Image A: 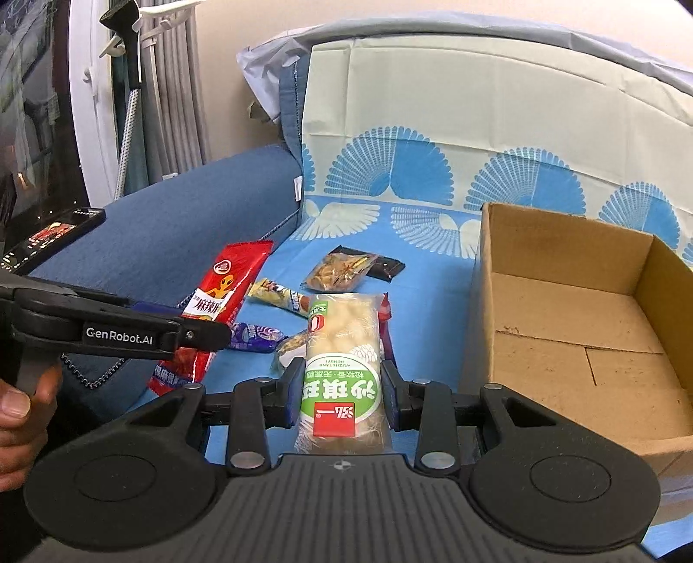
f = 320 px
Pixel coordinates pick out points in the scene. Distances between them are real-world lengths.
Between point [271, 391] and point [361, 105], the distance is 664 millimeters.
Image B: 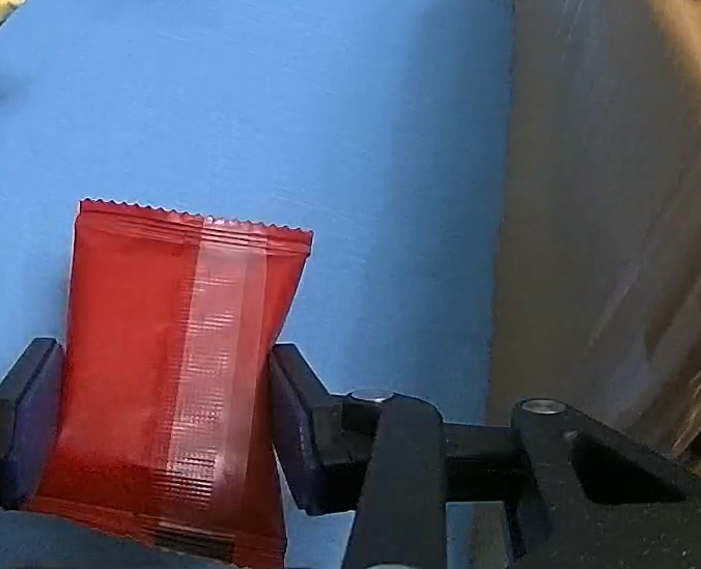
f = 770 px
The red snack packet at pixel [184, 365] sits 142 millimeters from the camera.
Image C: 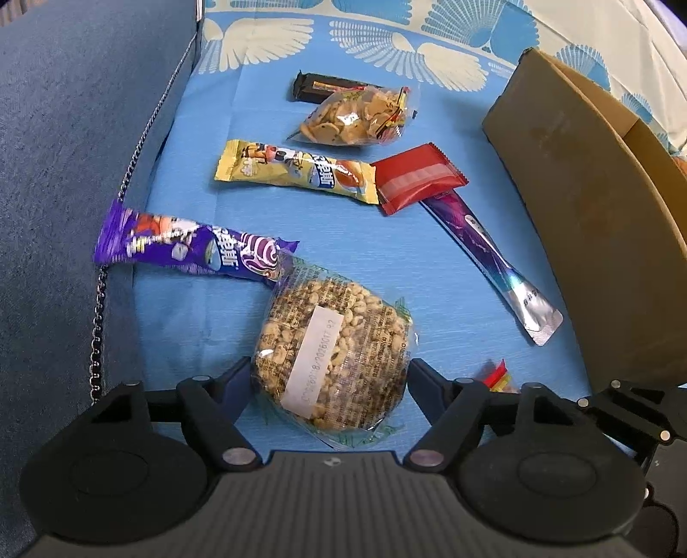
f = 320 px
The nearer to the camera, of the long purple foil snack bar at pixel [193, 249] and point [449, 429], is point [449, 429].
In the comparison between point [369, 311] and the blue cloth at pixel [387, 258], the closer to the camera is point [369, 311].
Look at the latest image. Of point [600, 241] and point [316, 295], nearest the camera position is point [316, 295].
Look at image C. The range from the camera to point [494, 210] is 263 millimeters.
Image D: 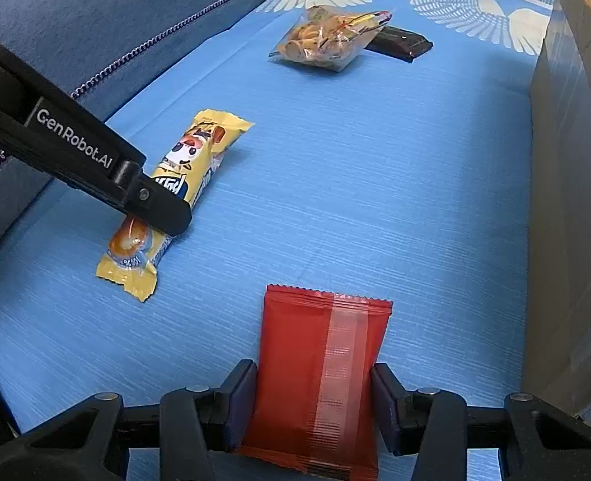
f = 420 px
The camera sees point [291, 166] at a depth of 264 millimeters.
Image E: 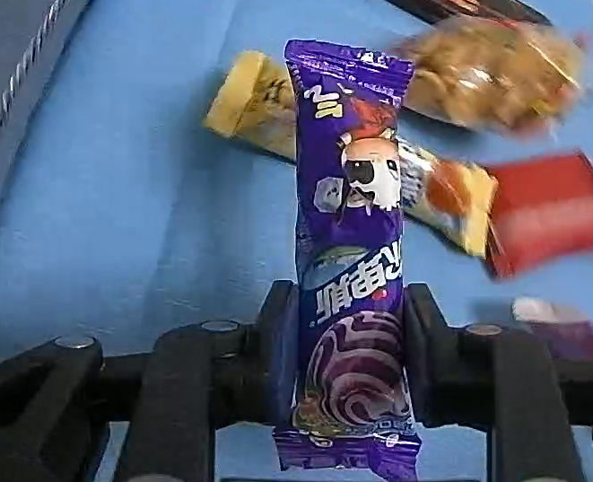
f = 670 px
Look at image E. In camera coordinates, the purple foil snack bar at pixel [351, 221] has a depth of 149 millimeters.
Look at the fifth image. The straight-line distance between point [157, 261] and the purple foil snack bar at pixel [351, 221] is 100 millimeters.
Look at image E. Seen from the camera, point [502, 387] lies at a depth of 85 millimeters.
